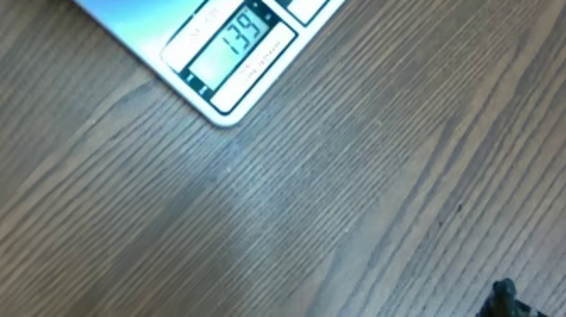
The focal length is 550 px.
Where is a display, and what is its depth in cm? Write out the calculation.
Pixel: (238, 38)
Edge pixels: (200, 80), (257, 15)
Apparent size = √((257 − 200)² + (80 − 15)²) = 86 px
True size ≈ 5.2 cm
Depth = focal length × true size / apparent size = 550 × 5.2 / 86 = 33.3 cm
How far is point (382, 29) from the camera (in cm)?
35.1
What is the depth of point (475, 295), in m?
0.331
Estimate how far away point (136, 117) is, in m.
0.340
